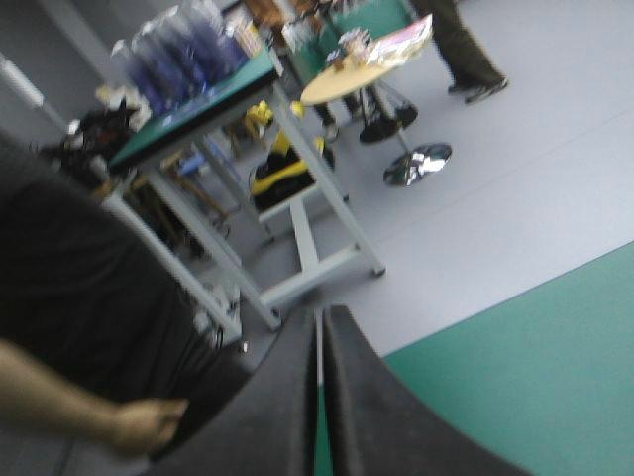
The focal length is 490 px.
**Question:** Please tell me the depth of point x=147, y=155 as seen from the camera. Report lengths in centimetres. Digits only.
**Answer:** 176.9

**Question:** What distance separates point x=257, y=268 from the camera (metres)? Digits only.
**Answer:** 2.665

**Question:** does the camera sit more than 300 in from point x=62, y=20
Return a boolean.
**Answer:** False

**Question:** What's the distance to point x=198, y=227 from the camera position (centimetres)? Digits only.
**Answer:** 184.7

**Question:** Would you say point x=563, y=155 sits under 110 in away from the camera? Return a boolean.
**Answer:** True

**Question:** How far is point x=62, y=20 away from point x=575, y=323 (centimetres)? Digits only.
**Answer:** 540.4

